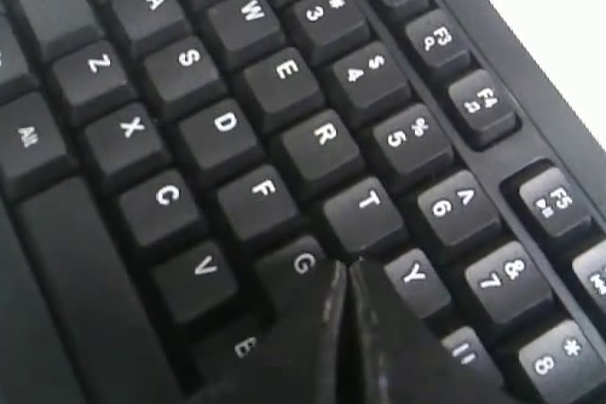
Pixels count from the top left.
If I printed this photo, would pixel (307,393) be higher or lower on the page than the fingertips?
Lower
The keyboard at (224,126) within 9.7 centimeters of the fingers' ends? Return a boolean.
True
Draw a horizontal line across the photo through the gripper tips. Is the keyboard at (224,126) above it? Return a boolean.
True
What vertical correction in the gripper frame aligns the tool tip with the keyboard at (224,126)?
Up 3.5 centimeters
